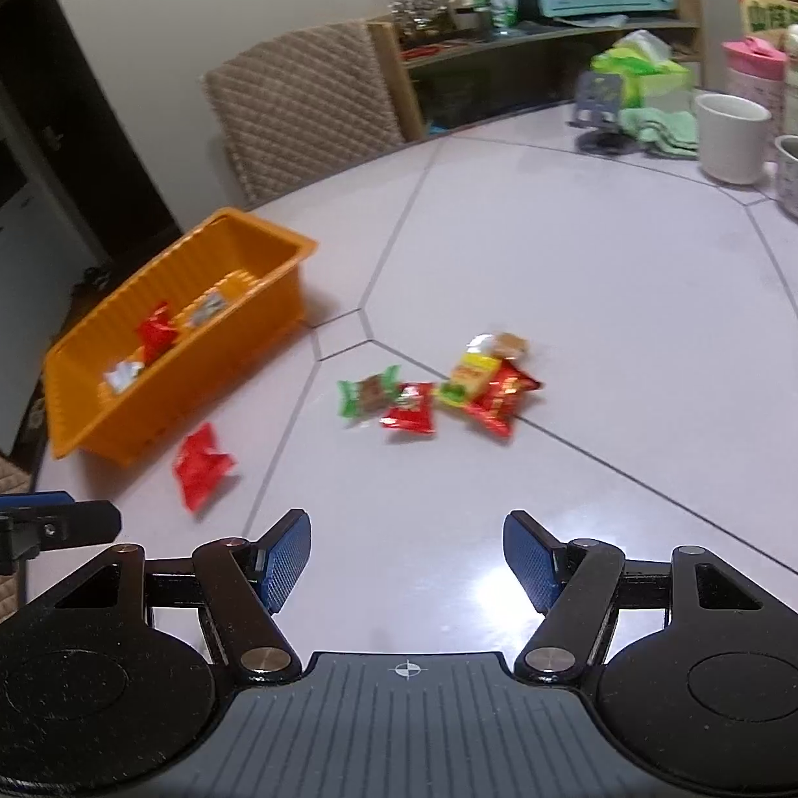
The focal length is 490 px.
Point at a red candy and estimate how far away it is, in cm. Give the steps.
Position in the image: (413, 407)
Endpoints: (407, 383), (407, 431)
Apparent size = 431 - 383 = 48 px
Real size ≈ 3.1 cm
Depth = focal length * real size / apparent size = 490 * 3.1 / 48 = 31.6 cm
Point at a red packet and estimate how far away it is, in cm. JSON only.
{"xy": [200, 468], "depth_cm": 31.3}
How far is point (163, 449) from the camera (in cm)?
37.3
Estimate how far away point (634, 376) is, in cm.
29.3
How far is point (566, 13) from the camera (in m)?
0.897
